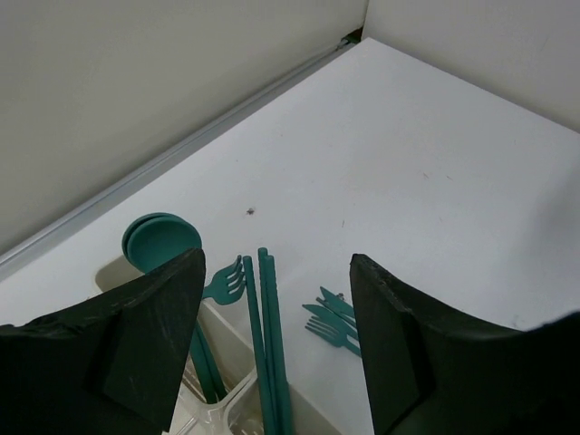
Along the camera's depth axis, how much farther is point (496, 207) than point (221, 260)?

0.070 meters

Under 0.49 meters from the camera, the round spoon at (161, 238)? Answer yes or no.

yes

Depth to point (221, 320), please.

0.231 meters

Which one is less deep in the scene, point (123, 66) or the fork at (224, 280)?

the fork at (224, 280)

Depth estimate for point (60, 104), please.

0.411 meters

